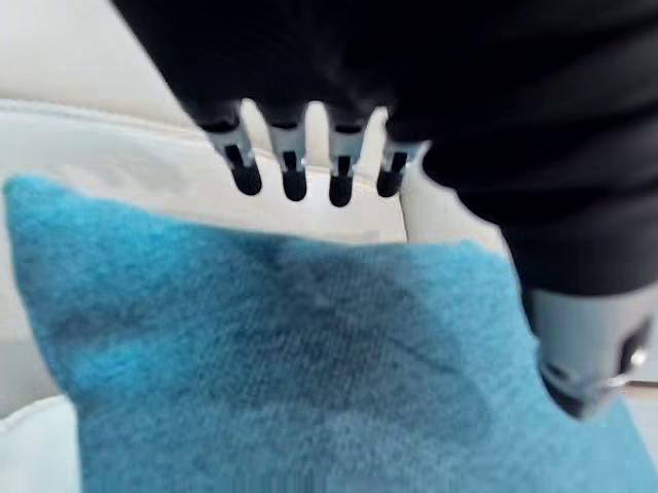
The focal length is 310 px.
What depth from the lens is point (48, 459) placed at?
15.6 cm

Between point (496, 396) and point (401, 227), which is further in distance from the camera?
point (401, 227)

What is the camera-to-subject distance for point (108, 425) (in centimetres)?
9.2

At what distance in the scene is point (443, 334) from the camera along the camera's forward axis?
0.110 m

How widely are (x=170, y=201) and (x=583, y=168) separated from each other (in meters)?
0.260

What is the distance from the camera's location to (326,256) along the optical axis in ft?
0.404

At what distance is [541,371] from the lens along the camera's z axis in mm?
78

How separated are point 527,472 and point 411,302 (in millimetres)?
57

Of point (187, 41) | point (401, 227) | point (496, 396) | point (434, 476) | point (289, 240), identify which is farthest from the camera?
point (401, 227)

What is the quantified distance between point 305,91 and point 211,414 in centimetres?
8.9

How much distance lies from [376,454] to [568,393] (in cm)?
5.0

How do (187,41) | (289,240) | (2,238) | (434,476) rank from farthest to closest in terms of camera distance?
(2,238)
(289,240)
(434,476)
(187,41)

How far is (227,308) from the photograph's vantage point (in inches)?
4.33

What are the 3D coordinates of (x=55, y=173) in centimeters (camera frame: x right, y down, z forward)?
(-17.6, -5.2, 19.3)

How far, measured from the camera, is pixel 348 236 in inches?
16.36

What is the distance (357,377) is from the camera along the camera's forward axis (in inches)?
3.91

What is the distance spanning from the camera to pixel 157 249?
11.8 centimetres

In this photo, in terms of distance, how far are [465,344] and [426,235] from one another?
45.6cm

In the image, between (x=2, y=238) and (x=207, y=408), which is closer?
(x=207, y=408)

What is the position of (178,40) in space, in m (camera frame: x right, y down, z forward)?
(-0.027, -0.037, 0.053)

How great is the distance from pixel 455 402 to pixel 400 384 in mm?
17

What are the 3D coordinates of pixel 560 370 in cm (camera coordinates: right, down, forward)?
(5.2, 2.7, 7.2)

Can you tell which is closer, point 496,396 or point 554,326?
point 554,326
